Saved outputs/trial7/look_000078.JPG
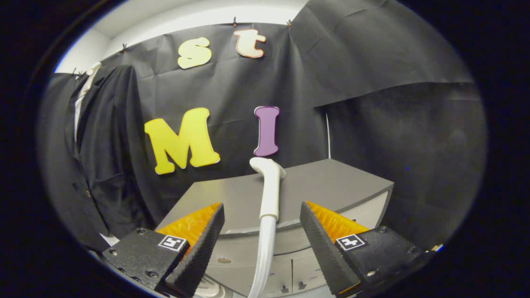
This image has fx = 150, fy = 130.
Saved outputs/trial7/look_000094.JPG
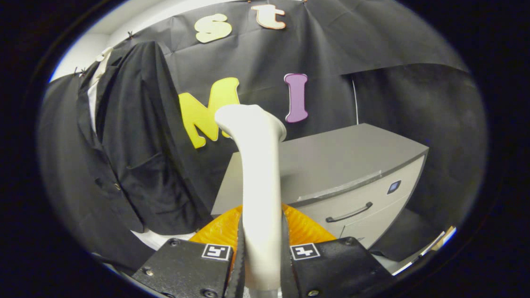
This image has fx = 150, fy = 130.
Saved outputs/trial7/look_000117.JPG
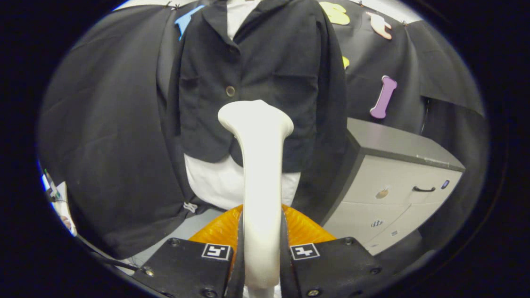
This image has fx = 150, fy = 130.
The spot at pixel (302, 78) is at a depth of 27.5 centimeters.
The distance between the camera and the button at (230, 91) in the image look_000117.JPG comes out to 30.8 centimeters.
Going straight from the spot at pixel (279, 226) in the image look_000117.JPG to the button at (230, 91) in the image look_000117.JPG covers 31.0 centimeters.
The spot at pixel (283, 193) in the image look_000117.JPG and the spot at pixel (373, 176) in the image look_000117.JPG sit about 22.1 centimeters from each other.
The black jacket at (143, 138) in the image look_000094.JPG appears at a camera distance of 24.8 centimeters.
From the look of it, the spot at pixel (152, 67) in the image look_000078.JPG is 56.7 centimeters from the camera.
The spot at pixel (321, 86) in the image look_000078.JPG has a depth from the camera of 63.2 centimeters.
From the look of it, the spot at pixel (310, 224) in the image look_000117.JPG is 9.8 centimeters from the camera.
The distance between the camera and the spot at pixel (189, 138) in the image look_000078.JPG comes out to 66.8 centimeters.
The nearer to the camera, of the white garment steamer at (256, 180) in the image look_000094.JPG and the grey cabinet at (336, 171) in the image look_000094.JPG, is the white garment steamer.
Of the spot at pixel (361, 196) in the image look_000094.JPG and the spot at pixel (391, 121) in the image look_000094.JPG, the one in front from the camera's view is the spot at pixel (361, 196) in the image look_000094.JPG.
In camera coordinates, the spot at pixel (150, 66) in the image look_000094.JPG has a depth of 22.6 centimeters.
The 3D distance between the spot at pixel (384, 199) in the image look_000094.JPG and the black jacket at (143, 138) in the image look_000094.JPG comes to 58.2 centimeters.
